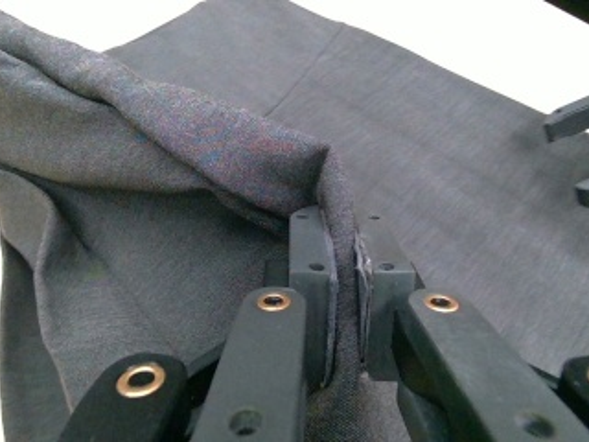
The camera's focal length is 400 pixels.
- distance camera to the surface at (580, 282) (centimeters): 24.1
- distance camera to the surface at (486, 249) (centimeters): 24.6
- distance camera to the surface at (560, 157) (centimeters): 29.7
